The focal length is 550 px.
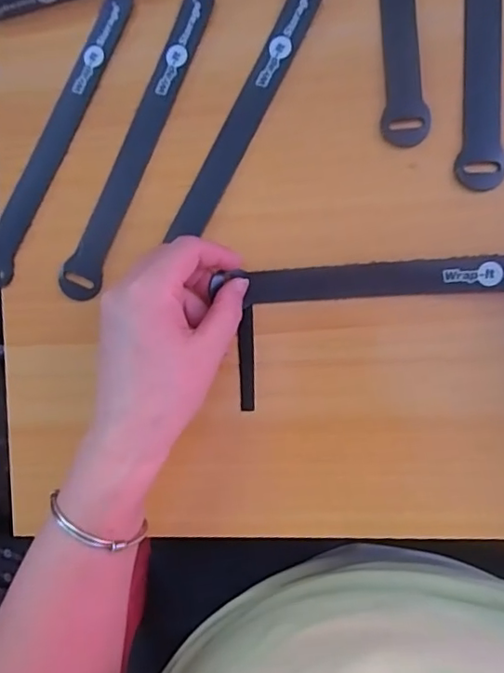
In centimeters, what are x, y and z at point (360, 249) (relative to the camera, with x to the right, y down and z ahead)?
(6.2, -5.0, 32.7)

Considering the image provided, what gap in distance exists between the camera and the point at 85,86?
1.162 ft

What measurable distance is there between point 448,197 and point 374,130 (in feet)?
0.193

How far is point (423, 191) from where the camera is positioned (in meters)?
0.327

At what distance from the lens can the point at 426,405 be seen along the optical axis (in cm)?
32.6

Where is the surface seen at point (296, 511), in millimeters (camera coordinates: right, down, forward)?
(26, 105, 330)

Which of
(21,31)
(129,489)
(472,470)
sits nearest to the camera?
(129,489)

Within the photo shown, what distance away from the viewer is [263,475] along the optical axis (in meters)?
0.331

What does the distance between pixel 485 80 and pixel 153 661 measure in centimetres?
43.6

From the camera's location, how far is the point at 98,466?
0.887ft

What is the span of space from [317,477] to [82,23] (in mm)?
328

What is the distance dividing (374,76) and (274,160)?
2.91 inches

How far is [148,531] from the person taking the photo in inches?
11.91

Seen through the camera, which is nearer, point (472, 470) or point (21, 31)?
point (472, 470)

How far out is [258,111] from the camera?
1.121 ft

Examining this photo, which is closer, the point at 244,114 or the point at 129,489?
the point at 129,489

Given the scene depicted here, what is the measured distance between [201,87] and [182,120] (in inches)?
0.91

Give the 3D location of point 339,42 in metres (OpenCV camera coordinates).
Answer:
(0.052, -0.174, 0.340)

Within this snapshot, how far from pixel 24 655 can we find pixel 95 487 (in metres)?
0.092

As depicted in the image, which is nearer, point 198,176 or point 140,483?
point 140,483

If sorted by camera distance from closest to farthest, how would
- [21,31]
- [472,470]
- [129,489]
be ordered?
1. [129,489]
2. [472,470]
3. [21,31]

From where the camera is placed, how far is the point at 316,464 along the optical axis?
13.13 inches

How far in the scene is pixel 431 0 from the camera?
1.101 ft
